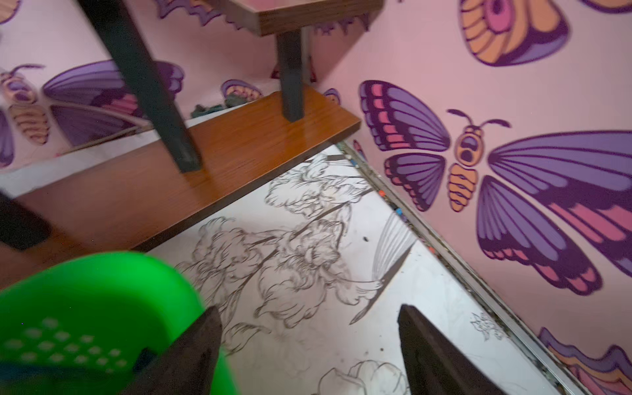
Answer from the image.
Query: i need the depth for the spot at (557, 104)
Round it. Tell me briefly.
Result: Roughly 15 centimetres from the viewpoint.
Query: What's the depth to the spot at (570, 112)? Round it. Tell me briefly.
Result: It's roughly 15 centimetres from the lens.
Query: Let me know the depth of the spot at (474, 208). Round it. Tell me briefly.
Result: Somewhere near 23 centimetres.
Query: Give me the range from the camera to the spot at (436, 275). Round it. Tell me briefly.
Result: The depth is 21 centimetres.
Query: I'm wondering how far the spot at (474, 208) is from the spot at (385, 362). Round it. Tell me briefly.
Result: About 16 centimetres, straight-line.
